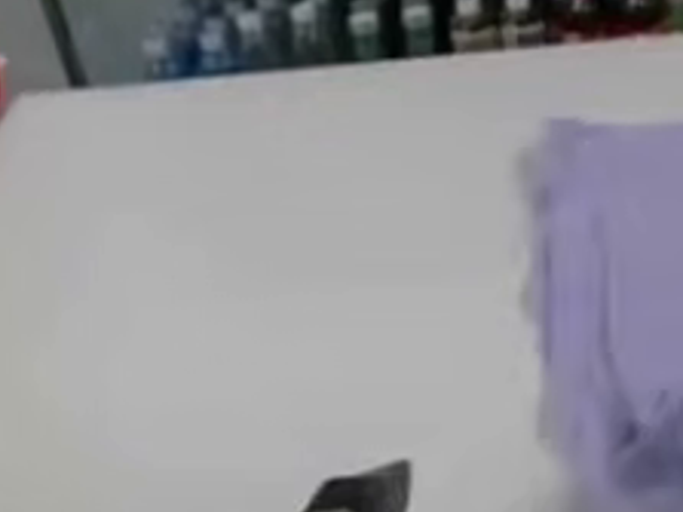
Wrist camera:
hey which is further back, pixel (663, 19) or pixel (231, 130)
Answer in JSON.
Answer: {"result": "pixel (663, 19)"}
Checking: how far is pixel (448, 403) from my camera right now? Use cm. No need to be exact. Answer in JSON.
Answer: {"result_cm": 33}
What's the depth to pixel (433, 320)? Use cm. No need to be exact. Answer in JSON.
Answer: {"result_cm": 38}
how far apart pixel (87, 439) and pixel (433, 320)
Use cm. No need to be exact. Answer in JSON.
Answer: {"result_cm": 12}
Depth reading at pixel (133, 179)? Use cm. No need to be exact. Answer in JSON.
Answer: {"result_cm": 53}
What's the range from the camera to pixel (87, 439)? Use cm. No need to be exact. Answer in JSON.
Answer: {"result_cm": 36}
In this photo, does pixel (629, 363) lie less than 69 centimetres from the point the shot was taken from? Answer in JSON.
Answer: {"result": true}
